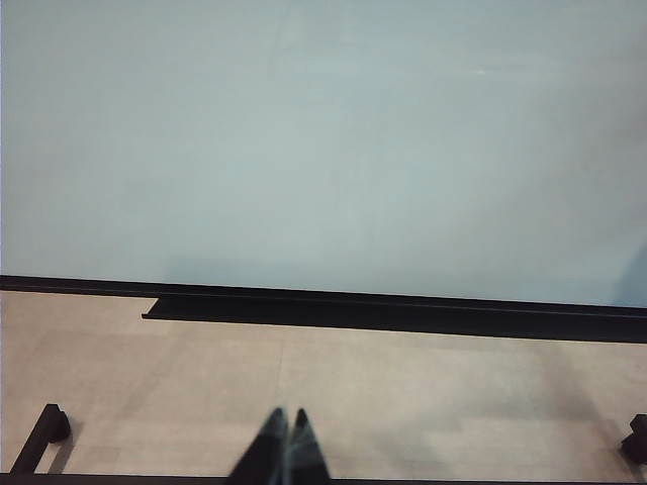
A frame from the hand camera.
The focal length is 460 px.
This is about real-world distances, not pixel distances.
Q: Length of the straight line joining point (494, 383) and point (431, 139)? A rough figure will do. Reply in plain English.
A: Roughly 31 centimetres in a straight line.
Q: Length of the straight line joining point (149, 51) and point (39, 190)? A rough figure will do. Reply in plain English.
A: Roughly 26 centimetres in a straight line.
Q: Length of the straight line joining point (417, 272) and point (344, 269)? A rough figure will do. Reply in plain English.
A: Roughly 11 centimetres in a straight line.
